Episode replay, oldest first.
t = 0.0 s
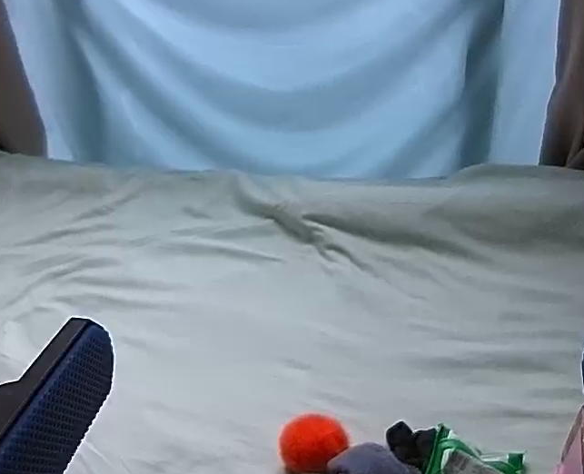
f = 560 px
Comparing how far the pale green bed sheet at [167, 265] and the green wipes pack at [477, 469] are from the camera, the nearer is the green wipes pack.
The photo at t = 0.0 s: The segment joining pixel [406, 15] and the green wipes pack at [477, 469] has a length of 85 cm.
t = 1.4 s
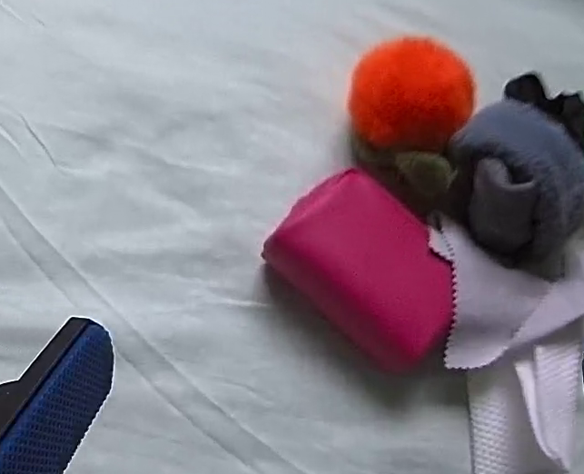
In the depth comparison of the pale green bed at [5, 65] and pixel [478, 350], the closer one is pixel [478, 350].
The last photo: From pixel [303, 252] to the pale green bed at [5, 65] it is 24 cm.
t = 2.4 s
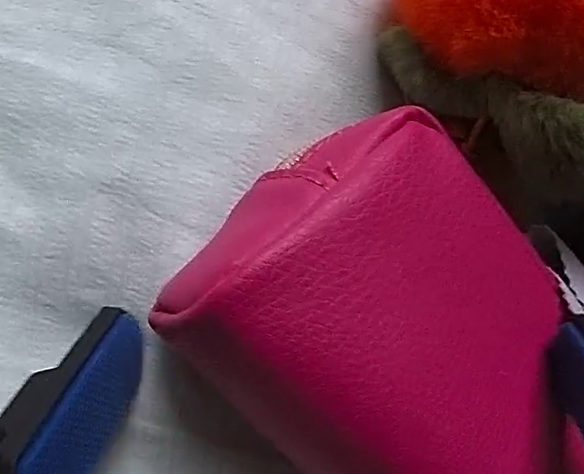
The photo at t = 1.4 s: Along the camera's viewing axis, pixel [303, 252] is 27 cm out.
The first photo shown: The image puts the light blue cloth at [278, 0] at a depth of 105 cm.
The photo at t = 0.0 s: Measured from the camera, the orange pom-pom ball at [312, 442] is 55 cm away.
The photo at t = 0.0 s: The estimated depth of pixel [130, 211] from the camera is 99 cm.
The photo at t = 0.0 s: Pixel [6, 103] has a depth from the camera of 117 cm.
